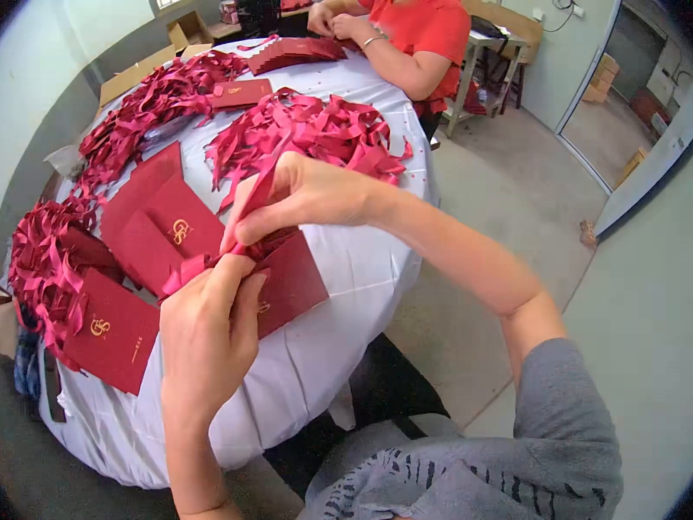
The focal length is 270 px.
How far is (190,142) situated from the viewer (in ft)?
1.565

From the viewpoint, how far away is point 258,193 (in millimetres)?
162

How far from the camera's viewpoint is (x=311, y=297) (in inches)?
11.83

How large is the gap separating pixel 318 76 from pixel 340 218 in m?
0.562

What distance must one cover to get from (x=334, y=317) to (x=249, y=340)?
6.05 inches

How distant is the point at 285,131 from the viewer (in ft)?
1.243

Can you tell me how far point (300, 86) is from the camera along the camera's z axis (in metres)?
0.527

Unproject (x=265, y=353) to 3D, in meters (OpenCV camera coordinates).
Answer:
(-0.094, 0.108, 0.287)

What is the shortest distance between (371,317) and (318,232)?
132 millimetres

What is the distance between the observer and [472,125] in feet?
7.492

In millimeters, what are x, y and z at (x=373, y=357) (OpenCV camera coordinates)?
(57, 207, 544)

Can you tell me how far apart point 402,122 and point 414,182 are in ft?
0.524

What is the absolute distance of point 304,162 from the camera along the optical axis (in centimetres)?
18.4

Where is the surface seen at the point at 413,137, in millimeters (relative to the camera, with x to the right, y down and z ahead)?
(122, -221, 437)

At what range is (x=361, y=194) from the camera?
190mm

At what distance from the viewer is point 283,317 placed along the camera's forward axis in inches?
11.67
